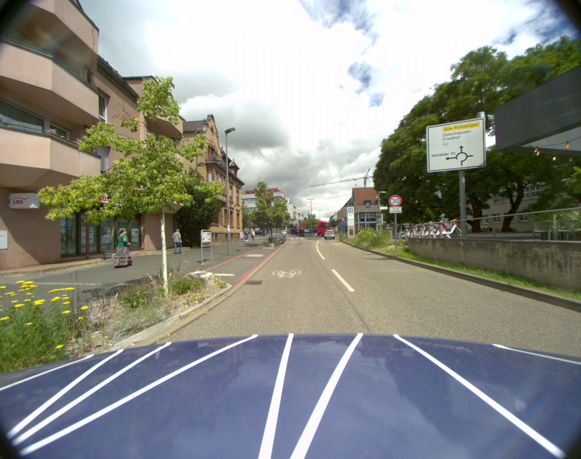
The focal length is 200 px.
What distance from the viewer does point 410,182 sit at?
22166 millimetres

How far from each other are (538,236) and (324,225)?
39.2m

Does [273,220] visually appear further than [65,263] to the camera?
Yes

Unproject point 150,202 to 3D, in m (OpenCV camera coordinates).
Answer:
(-2.88, -0.60, 4.17)

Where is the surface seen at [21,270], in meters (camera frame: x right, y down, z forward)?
(-9.81, 1.42, 7.42)

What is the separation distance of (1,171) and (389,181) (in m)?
28.6

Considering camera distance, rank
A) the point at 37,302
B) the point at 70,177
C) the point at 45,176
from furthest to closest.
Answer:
the point at 70,177 > the point at 45,176 > the point at 37,302

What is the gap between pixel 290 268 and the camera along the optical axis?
946 cm

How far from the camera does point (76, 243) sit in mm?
9634

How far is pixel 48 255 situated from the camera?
8261 millimetres

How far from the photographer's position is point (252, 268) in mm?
9306

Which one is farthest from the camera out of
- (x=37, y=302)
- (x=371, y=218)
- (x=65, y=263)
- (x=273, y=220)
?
(x=371, y=218)

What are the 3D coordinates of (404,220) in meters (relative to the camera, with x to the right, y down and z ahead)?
(13.85, -1.38, 25.08)

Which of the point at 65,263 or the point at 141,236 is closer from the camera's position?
the point at 65,263

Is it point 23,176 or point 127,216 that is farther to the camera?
point 23,176

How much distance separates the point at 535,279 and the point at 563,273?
1.84 ft

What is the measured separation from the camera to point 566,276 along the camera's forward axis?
4.14 metres

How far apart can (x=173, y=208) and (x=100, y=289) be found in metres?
3.96

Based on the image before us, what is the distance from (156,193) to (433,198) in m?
21.8

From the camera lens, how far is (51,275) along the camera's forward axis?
7.37 m

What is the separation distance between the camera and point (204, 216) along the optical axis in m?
17.1

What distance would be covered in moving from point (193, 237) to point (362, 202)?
61693mm

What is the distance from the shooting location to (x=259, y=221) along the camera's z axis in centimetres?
2003
